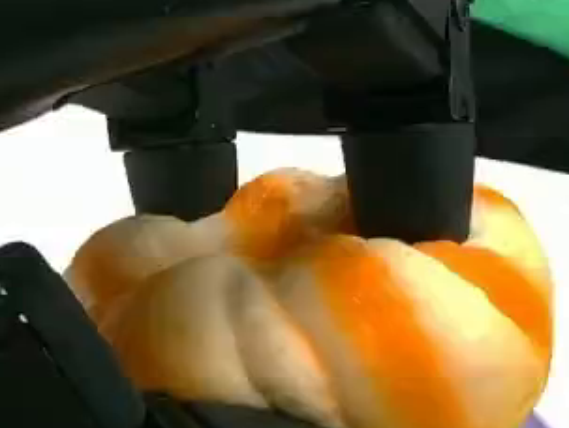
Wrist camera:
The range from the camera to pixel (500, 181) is 519 mm.
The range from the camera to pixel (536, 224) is 473 mm.
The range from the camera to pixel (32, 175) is 388 mm.
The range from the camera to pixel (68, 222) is 360 mm.
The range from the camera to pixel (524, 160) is 748 mm.
